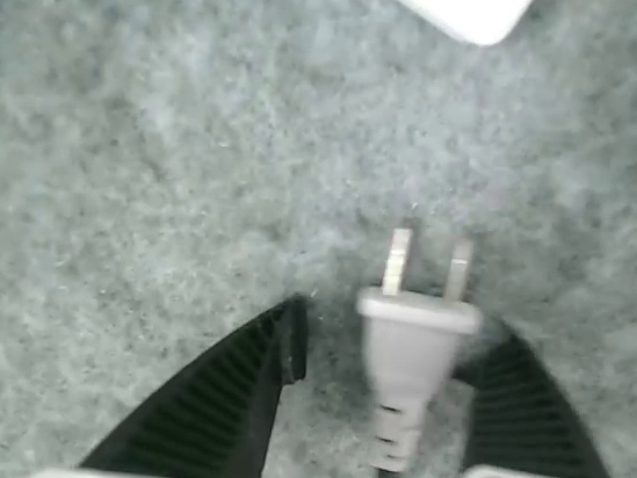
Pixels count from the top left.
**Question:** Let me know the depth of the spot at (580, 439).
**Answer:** 84 mm

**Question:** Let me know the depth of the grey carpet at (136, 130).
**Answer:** 103 mm

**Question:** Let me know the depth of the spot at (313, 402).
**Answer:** 127 mm

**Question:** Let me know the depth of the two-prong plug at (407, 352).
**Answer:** 117 mm

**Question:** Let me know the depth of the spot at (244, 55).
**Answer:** 98 mm

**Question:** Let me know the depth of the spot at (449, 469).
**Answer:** 135 mm

